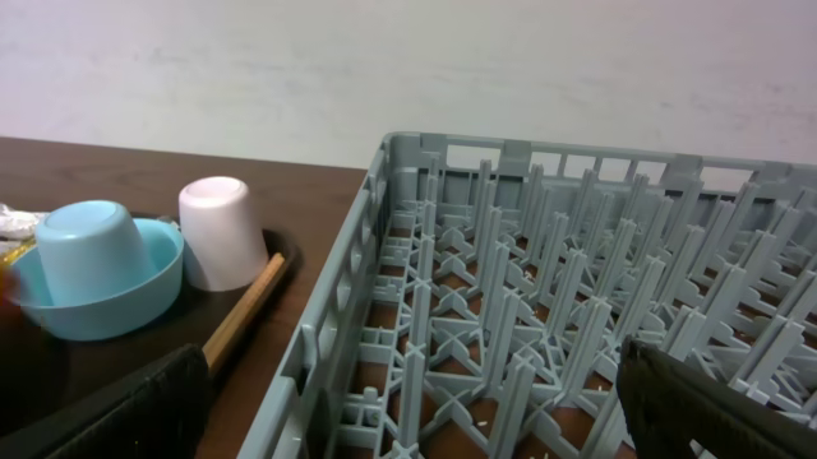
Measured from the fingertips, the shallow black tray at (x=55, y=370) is 31.3 centimetres away.
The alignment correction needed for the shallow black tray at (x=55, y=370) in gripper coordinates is 24.2 centimetres left and 13.7 centimetres down.
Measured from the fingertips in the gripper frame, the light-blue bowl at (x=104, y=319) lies 21.3 centimetres left, 10.8 centimetres down and 16.3 centimetres forward.
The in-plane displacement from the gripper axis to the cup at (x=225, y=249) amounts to 15.1 centimetres left and 8.8 centimetres down.
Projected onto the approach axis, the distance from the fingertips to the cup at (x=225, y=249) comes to 23.3 centimetres.
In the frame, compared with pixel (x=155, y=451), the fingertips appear higher.
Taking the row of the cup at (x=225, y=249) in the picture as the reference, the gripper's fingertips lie below it.
